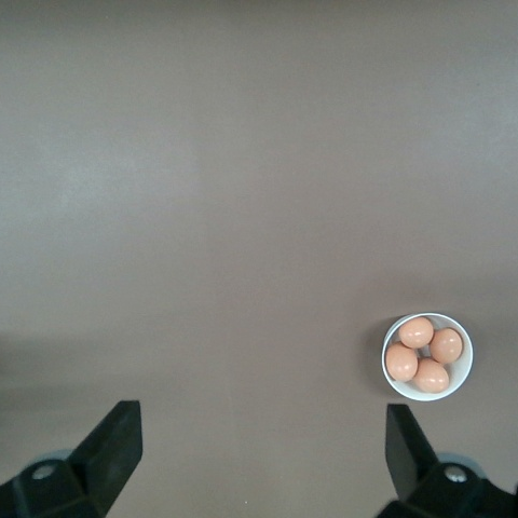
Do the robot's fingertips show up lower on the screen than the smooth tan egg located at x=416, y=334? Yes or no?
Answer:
Yes
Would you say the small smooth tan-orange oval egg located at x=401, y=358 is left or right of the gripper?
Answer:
Right
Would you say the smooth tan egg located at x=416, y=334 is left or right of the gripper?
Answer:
Right
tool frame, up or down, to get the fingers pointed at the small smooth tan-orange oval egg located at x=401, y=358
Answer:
Down
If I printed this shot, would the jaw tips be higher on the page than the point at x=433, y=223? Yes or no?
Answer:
No
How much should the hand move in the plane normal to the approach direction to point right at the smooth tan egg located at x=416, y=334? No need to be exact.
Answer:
Right 169 mm, down 77 mm
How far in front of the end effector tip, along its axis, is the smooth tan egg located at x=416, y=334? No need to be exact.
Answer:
362 mm
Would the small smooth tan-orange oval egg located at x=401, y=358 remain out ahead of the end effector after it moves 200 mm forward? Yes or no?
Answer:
Yes
